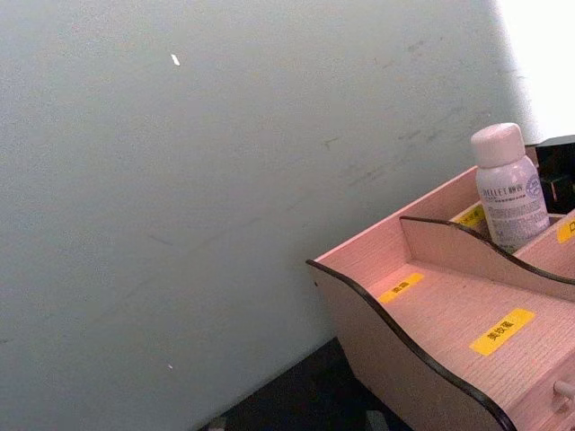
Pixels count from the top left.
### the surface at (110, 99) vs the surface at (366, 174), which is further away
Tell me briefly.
The surface at (366, 174), I'd say.

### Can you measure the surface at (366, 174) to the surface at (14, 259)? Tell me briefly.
I'd say 36.1 cm.

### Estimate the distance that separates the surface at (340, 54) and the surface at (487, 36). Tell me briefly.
They're about 21.0 cm apart.

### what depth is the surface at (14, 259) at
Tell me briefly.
Maybe 31.1 cm.

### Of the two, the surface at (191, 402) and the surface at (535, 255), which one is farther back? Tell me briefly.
Probably the surface at (191, 402).

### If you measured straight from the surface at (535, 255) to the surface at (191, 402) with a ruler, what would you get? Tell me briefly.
The distance is about 37.7 cm.

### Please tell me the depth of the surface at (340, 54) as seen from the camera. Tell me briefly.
It's roughly 38.0 cm from the lens.

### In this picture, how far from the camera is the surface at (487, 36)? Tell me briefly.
It's about 44.2 cm away.

